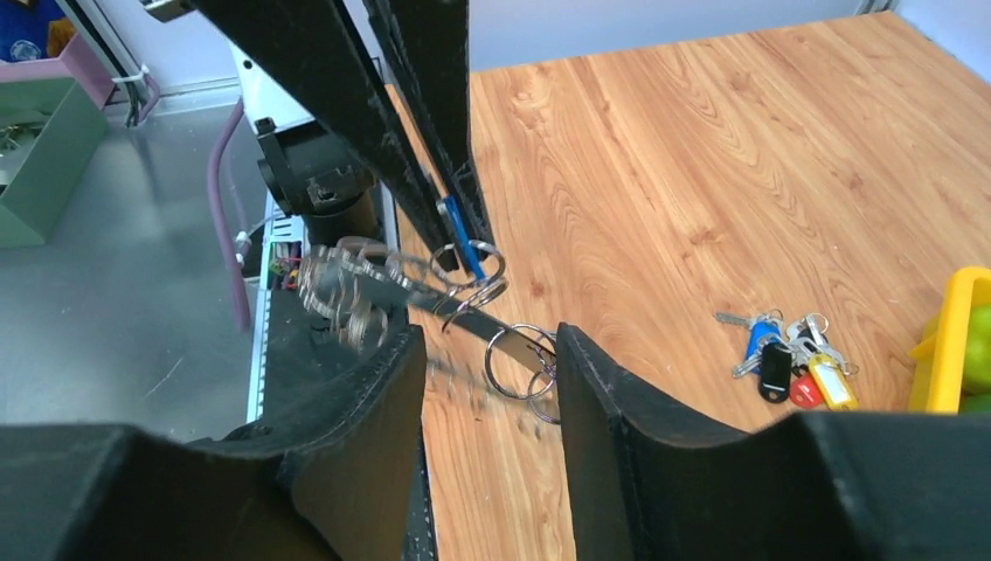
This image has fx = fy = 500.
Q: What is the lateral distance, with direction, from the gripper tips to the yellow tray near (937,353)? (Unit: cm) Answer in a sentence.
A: The side-to-side move that centers the gripper on the yellow tray near (937,353) is 30.9cm to the right.
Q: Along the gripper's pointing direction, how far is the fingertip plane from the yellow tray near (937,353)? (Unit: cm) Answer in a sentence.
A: Measured along the approach axis, the fingertips are short of the yellow tray near (937,353) by 9.5cm.
